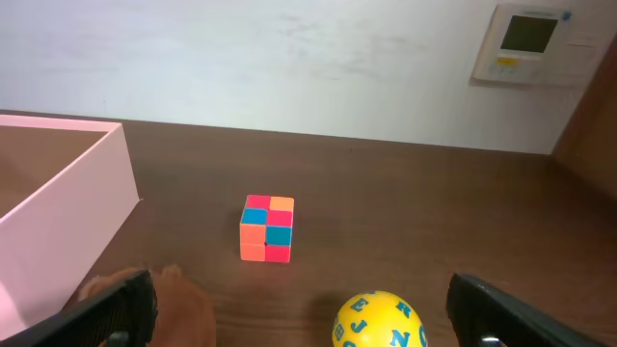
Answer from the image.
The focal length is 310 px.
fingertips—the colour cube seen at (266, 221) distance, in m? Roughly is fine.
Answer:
Approximately 0.22 m.
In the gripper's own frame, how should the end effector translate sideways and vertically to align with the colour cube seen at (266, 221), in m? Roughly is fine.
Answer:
0.04 m to the left; 0.10 m down.
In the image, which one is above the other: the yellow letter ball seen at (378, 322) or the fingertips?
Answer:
The fingertips.
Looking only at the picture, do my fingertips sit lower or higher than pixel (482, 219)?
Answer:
Lower.
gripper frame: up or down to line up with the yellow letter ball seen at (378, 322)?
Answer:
Down.
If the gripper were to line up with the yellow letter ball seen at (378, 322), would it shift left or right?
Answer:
Right.
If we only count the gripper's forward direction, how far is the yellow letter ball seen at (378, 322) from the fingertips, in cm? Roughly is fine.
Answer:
Approximately 7 cm.
